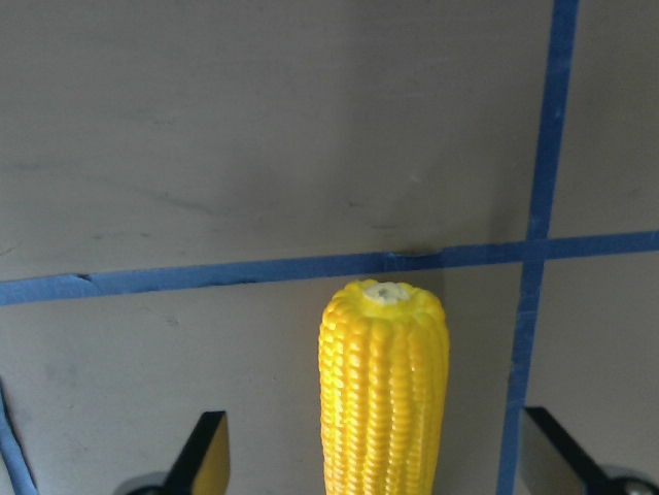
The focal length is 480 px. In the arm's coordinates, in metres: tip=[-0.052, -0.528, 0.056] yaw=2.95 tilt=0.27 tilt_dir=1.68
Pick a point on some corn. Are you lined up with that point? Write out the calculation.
Corn: pixel (383, 392)
Spot straight below the gripper: (363, 396)
Offset right in the picture ≈ 0.007 m
Offset up in the picture ≈ 0.002 m
Picture right, in the arm's axes = (cos(yaw), sin(yaw)) = (cos(2.95), sin(2.95)) = (-0.982, 0.190)
Picture up, in the arm's axes = (-sin(yaw), cos(yaw)) = (-0.190, -0.982)
Move = offset right * picture right + offset up * picture up = 0.007 * (-0.982, 0.190) + 0.002 * (-0.190, -0.982) = (-0.007, -0.001) m
New position = tip + move = (-0.052, -0.528) + (-0.007, -0.001) = (-0.059, -0.529) m
Length of the move = sqrt((-0.007)^2 + (-0.001)^2) = 0.007 m
Lined up (within 0.02 m)? 0.007 < 0.02, so yes
